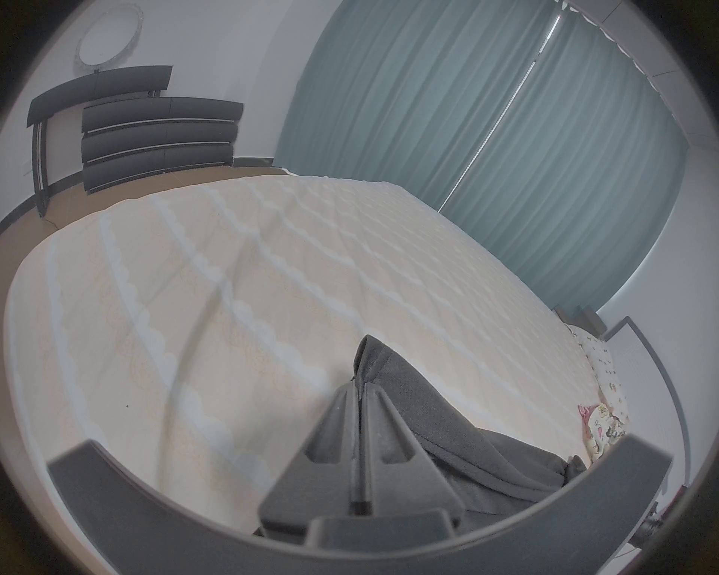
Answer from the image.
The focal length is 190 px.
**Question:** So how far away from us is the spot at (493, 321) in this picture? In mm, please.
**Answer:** Approx. 361 millimeters

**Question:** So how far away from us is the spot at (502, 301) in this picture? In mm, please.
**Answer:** Approx. 482 millimeters

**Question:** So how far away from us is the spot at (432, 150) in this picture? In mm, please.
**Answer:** Approx. 1124 millimeters

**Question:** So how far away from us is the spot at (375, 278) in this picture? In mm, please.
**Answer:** Approx. 275 millimeters

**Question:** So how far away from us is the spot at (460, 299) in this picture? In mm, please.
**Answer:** Approx. 354 millimeters

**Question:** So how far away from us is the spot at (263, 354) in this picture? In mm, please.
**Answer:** Approx. 137 millimeters

